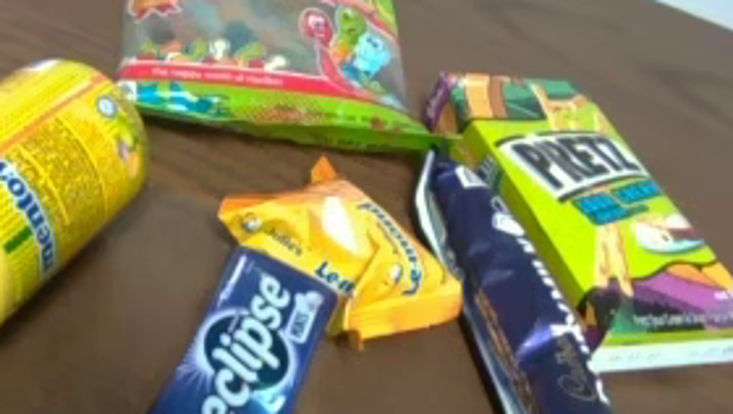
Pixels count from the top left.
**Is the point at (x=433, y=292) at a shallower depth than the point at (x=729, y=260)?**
Yes.

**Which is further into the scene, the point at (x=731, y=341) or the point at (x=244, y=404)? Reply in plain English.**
Of the point at (x=731, y=341) and the point at (x=244, y=404), the camera is farther from the point at (x=731, y=341).

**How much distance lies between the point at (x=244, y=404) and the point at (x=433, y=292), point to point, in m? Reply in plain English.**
The distance separating the point at (x=244, y=404) and the point at (x=433, y=292) is roughly 0.092m.

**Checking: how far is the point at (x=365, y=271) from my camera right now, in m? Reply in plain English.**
From the lens, the point at (x=365, y=271) is about 0.286m away.

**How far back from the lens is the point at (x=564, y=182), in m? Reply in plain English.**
The point at (x=564, y=182) appears at a camera distance of 0.363m.

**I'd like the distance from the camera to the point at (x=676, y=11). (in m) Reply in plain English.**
The camera sees the point at (x=676, y=11) at a depth of 0.623m.

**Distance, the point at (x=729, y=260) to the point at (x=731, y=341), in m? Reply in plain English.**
Measured point to point, the point at (x=729, y=260) and the point at (x=731, y=341) are 0.090m apart.

